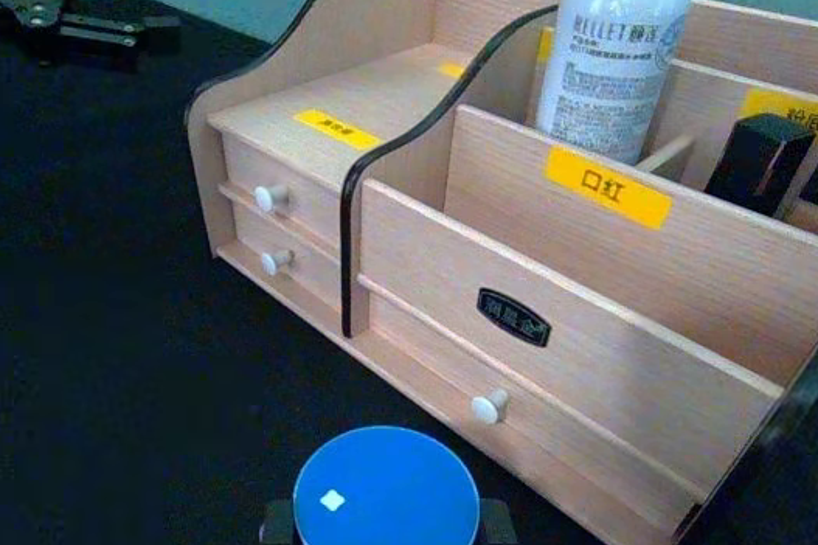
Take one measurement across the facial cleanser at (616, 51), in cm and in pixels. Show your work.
Physical size: about 4.2 cm
Opposite edges: (554, 37), (669, 64)
Size in pixels = sqrt((669 - 554)^2 + (64 - 37)^2) = 118 px
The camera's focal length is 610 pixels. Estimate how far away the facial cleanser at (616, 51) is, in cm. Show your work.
Distance from the camera = focal length * physical size / size in pixels = 610 * 4.2 / 118 = 21.7 cm
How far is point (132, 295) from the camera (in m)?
0.331
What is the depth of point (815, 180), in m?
0.196
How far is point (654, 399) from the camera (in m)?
0.189
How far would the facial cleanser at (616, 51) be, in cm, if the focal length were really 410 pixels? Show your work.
Distance from the camera = focal length * physical size / size in pixels = 410 * 4.2 / 118 = 14.6 cm
